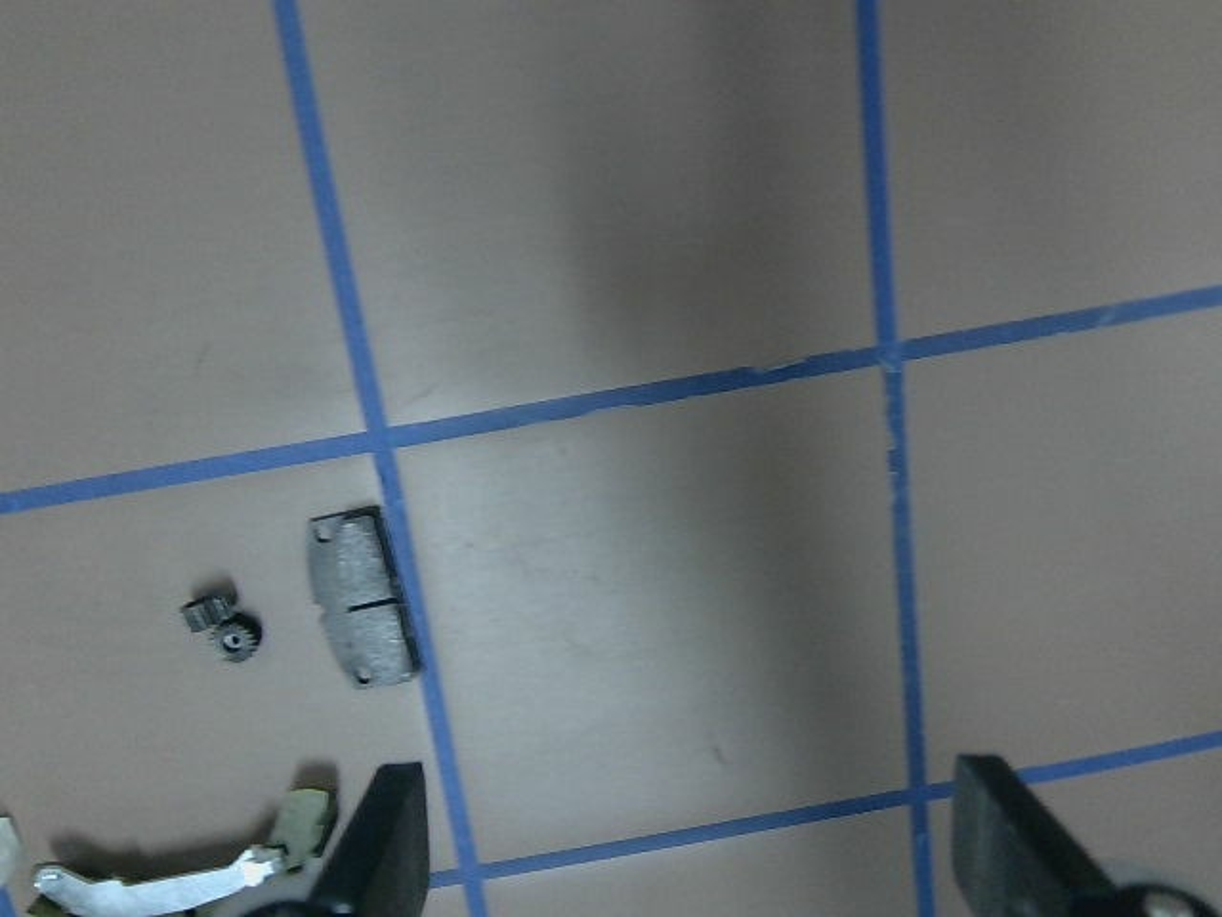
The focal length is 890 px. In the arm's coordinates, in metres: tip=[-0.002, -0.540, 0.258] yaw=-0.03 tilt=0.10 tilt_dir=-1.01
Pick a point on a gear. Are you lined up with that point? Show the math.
Gear: at (239, 635)
Spot straight below the gripper: (613, 473)
Gap right in the image: about -0.180 m
Gap up in the image: about -0.070 m
Image right, in the arm's axes = (cos(yaw), sin(yaw)) = (cos(-0.03), sin(-0.03)) = (1.000, -0.030)
Image up, in the arm's axes = (-sin(yaw), cos(yaw)) = (0.030, 1.000)
Move = gap right * image right + gap up * image up = -0.180 * (1.000, -0.030) + (-0.070) * (0.030, 1.000) = (-0.182, -0.065) m
Target = tip + move = (-0.002, -0.540) + (-0.182, -0.065) = (-0.184, -0.605) m
Distance to move = sqrt((-0.182)^2 + (-0.065)^2) = 0.193 m
Lined up (within 0.02 m)? 0.193 >= 0.02, so no
